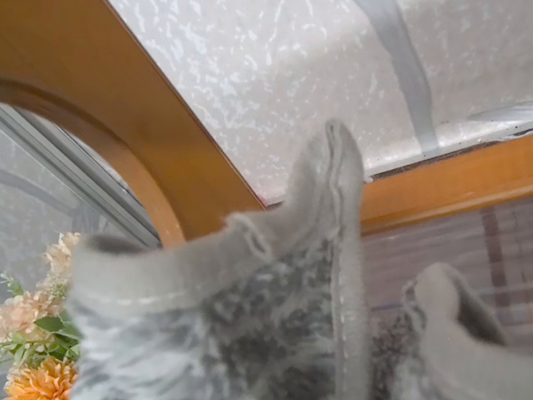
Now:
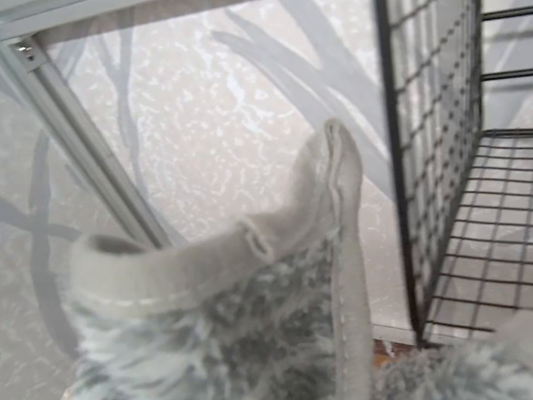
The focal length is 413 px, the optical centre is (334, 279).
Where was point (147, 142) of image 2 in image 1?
hidden
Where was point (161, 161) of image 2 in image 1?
hidden
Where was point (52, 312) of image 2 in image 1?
out of view
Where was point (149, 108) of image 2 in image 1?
out of view
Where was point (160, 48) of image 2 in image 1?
out of view
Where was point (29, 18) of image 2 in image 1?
out of view
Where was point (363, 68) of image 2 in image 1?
out of view
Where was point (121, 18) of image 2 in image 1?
out of view
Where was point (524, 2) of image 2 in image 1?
out of view
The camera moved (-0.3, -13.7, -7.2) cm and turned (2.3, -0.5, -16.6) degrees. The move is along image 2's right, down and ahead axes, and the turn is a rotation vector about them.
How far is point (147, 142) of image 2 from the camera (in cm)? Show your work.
In image 1: hidden, so can't triangulate
Estimated depth ≈ 46.7 cm
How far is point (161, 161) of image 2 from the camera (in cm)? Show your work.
In image 1: hidden, so can't triangulate
Estimated depth ≈ 48.1 cm
